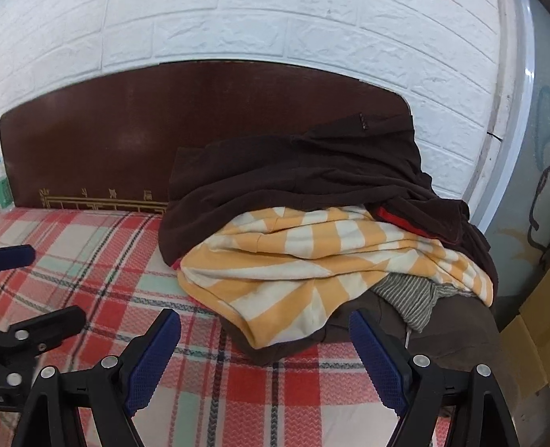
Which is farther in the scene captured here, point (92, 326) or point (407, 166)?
point (407, 166)

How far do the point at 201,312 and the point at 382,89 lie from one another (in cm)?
40.2

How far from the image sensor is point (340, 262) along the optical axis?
0.223m

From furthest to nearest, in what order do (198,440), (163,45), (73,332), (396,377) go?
(163,45), (73,332), (198,440), (396,377)

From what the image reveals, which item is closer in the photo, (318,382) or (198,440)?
(198,440)

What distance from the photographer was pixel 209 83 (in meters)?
0.293

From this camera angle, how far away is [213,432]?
15.1 cm

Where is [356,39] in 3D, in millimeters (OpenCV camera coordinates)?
(130, -291, 287)

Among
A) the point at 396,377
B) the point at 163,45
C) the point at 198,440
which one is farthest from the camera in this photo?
the point at 163,45

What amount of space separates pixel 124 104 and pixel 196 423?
0.417 meters

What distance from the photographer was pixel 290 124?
13.08 inches

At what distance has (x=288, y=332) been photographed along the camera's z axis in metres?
0.201

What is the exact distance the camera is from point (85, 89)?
0.847 ft

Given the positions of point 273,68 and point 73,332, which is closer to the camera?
point 73,332

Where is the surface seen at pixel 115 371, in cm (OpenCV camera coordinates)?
(-5.2, 4.7, 5.6)

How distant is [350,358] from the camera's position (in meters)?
0.228

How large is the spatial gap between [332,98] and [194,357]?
372 millimetres

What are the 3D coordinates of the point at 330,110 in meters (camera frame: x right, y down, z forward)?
(0.082, -0.164, 0.323)

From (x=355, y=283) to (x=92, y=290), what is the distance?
326 millimetres

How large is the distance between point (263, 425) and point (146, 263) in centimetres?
25.7

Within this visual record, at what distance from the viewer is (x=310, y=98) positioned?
315 mm

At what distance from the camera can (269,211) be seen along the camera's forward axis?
247mm

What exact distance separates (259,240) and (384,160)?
0.717 feet
